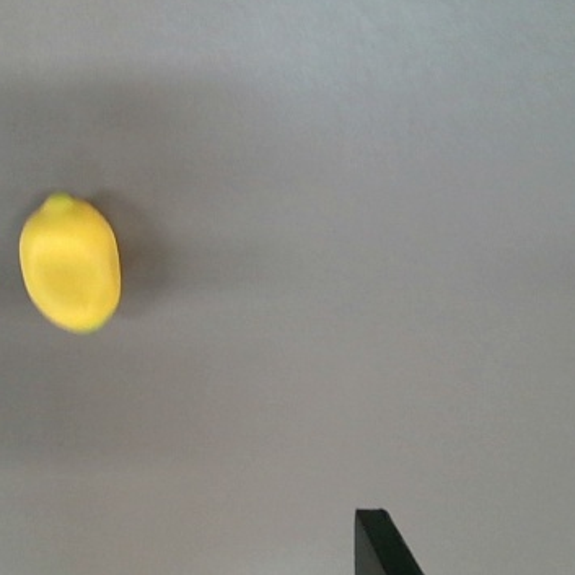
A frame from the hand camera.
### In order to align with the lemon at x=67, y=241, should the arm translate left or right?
left

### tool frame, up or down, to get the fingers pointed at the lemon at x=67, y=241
up

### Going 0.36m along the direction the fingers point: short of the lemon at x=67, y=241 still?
nope

